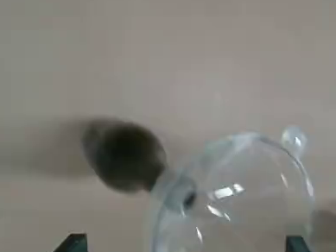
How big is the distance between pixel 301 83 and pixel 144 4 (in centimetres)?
33.9

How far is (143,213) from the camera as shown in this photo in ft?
1.834

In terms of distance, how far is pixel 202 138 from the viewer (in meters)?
0.583

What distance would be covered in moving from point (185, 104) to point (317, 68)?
30.0 centimetres

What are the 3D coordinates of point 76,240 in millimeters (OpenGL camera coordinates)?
(-36, -45, -136)

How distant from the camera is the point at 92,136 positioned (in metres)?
0.521

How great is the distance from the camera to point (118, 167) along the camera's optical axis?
37.5 cm

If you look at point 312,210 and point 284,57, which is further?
point 312,210

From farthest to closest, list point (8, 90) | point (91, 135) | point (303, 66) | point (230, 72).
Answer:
point (303, 66), point (230, 72), point (91, 135), point (8, 90)

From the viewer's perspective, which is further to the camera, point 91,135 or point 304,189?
point 304,189

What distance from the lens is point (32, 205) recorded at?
0.503 meters

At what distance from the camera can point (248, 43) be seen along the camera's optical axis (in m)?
0.599

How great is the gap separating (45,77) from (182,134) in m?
0.227

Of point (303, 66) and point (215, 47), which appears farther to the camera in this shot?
point (303, 66)

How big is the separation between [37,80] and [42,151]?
0.101m

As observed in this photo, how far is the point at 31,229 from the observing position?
1.657ft

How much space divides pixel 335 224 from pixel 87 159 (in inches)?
21.91

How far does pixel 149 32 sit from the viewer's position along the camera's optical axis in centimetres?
53.8

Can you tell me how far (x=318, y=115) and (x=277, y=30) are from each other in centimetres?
19.6

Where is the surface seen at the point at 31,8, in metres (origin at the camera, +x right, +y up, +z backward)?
(-0.185, 0.160, -0.482)

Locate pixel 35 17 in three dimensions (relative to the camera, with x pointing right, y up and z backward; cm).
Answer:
(-18.0, 14.9, -48.5)

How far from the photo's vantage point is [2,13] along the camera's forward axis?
0.472m

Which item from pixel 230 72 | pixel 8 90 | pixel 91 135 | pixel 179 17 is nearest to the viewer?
pixel 8 90
